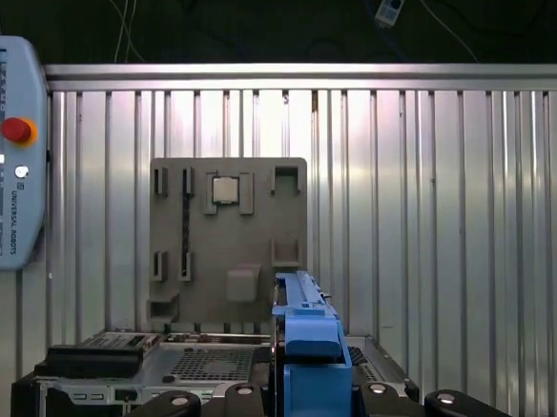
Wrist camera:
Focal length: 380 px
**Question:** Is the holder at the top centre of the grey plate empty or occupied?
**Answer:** The holder is occupied by a small, pale, square piece.

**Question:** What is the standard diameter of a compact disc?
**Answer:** 120 millimetres.

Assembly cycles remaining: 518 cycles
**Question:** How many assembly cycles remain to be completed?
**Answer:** There are 518 cycles remaining.

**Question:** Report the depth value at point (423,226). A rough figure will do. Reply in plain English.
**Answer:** Point (423,226) sits about 512 millimeters away.

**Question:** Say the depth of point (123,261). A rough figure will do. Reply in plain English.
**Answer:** Close to 505 millimeters.

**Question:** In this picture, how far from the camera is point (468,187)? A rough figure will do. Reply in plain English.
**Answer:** It's about 515 millimeters away.

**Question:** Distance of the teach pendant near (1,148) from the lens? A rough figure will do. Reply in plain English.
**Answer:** I'd estimate 477 millimeters.

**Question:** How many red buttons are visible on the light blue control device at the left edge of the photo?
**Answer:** There is one red button visible on the device.

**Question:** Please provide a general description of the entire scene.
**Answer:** The photo shows a ribbed metal work surface on which a grey plate with several raised holders is placed. A light blue Universal Robots control device with a red button is partly visible on the left, and a metal chassis resembling an opened computer lies near the bottom. A blue and black gripper extends into the view from the lower edge, and the background above the work surface is dark with a few cables.

